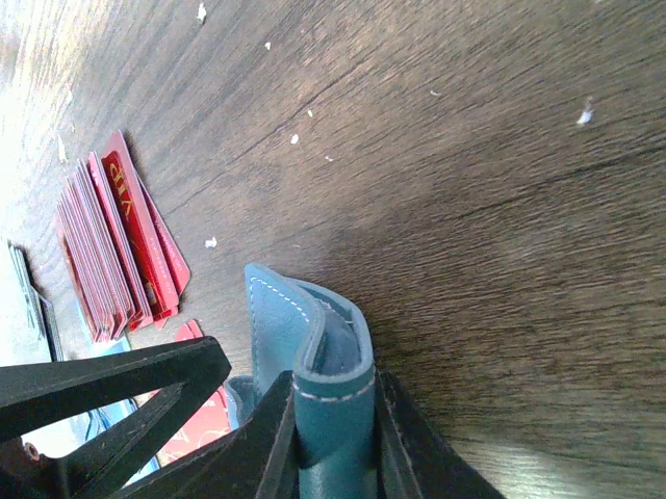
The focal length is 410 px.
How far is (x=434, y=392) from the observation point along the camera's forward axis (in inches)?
3.89

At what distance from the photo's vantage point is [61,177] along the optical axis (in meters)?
0.264

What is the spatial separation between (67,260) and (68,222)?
51 millimetres

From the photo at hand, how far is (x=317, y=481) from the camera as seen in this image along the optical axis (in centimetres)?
7.1

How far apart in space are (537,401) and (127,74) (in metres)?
0.191

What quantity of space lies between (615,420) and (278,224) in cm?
9.4

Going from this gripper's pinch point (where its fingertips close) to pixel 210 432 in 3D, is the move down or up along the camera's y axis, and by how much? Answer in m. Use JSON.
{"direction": "down", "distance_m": 0.050}

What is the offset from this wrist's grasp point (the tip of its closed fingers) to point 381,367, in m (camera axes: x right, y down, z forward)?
(0.012, -0.003, 0.014)

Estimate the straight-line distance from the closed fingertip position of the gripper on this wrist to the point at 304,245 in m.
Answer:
0.044

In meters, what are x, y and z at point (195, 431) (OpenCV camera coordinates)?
(-0.066, 0.089, 0.197)

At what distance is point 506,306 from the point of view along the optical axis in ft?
0.271

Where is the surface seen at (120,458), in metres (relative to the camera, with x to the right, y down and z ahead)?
(-0.062, 0.061, 0.118)

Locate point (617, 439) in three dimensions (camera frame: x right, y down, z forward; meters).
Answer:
(0.052, 0.035, 0.074)

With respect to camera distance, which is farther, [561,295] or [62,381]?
[62,381]

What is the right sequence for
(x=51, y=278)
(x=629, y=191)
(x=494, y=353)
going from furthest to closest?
(x=51, y=278) → (x=494, y=353) → (x=629, y=191)

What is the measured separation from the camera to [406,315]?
10.0cm

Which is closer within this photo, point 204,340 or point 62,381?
point 62,381

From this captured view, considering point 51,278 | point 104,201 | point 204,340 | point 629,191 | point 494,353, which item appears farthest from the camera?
point 51,278

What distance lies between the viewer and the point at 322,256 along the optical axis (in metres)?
0.116

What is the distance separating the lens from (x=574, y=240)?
0.072m

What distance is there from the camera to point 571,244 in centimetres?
7.2

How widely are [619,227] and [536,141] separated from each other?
0.020m

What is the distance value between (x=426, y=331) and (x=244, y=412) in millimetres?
63

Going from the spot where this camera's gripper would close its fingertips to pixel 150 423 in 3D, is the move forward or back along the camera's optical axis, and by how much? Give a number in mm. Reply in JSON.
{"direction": "forward", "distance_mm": 25}

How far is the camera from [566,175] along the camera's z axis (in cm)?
7.1

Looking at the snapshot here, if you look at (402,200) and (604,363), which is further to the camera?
(402,200)
